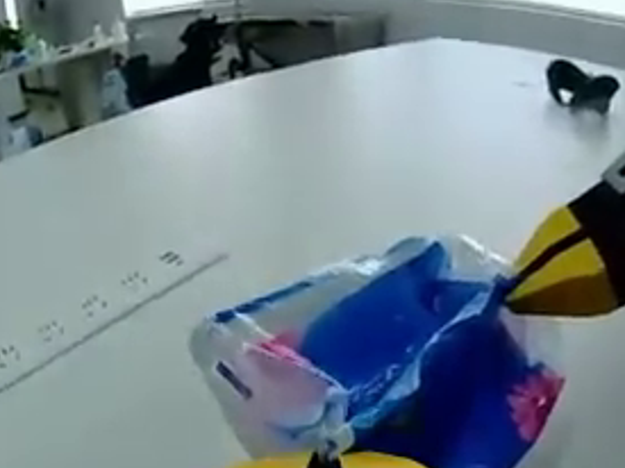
Prompt: 200 centimetres: is the surface at (496, 105) farther than that from the camera? (yes/no)
Response: no

Prompt: Camera-to-surface at (62, 17) range?
Response: roughly 448.7 centimetres

Prompt: Using depth, how far is the surface at (382, 26) from the surface at (87, 464)?
Response: roughly 251.4 centimetres

